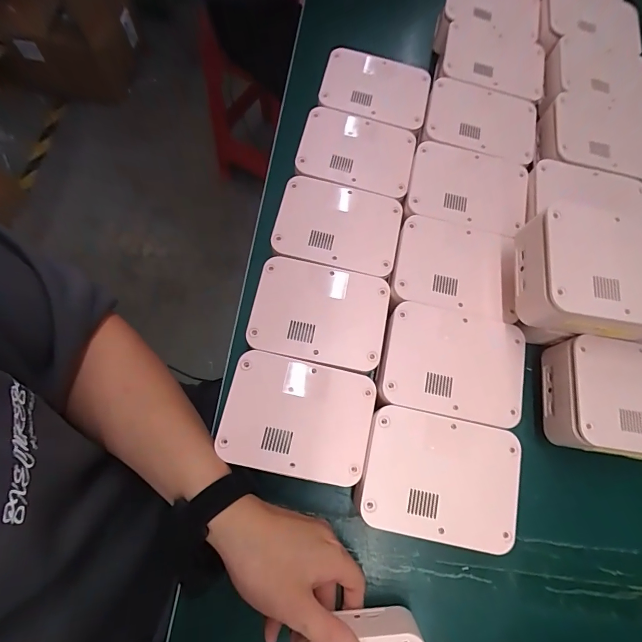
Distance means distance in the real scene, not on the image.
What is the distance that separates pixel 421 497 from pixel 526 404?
0.16 m

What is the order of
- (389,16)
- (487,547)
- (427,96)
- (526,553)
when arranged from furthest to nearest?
(389,16), (427,96), (526,553), (487,547)

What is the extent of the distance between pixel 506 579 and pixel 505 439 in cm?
12.7

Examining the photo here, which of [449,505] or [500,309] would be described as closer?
[449,505]

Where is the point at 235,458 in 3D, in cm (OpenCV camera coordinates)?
(-7.0, 11.4, 29.8)

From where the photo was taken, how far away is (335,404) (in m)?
0.32

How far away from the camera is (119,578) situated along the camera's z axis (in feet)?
0.97

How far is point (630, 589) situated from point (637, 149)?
44.8 centimetres

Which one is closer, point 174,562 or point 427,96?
point 174,562

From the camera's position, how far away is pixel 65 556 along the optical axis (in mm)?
236

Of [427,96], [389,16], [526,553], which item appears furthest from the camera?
[389,16]

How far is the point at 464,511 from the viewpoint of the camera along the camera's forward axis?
0.929 feet

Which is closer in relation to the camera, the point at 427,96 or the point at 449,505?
the point at 449,505

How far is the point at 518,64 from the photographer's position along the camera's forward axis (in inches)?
18.15

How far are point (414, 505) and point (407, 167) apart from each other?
359 mm

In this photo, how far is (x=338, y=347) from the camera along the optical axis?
342 millimetres

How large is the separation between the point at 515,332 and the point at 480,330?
0.04m

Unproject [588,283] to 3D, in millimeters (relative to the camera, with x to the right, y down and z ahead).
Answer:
(213, -29, 284)

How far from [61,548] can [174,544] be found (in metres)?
0.13

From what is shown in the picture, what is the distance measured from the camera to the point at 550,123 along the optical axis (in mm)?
422

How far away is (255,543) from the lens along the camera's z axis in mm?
251

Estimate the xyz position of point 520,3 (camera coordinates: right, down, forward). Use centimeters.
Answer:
(26.1, -41.2, 49.2)

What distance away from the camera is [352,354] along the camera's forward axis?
338 mm
